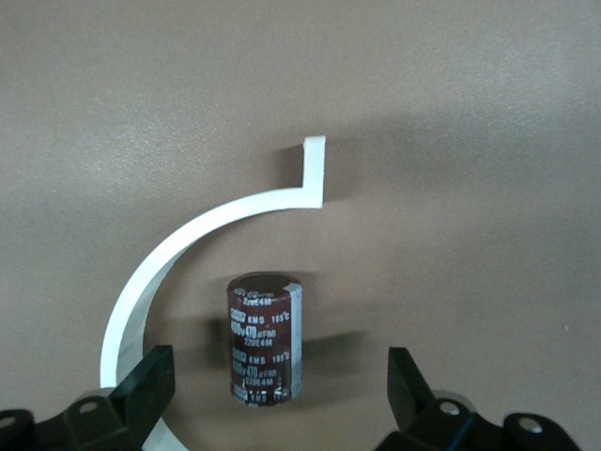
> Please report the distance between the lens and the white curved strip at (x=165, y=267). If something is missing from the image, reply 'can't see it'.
13.9cm
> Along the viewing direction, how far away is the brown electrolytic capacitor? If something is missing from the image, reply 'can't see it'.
13.6cm
